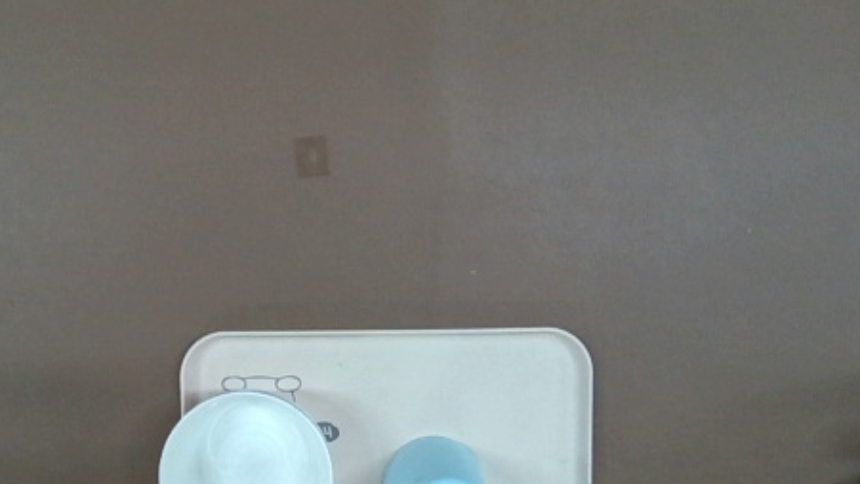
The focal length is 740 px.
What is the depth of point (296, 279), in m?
0.555
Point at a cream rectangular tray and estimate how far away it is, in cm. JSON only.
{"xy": [500, 391], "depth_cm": 55.5}
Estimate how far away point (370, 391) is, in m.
0.558
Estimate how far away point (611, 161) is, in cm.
54.6
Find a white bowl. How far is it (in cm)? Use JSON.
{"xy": [246, 469], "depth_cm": 54.6}
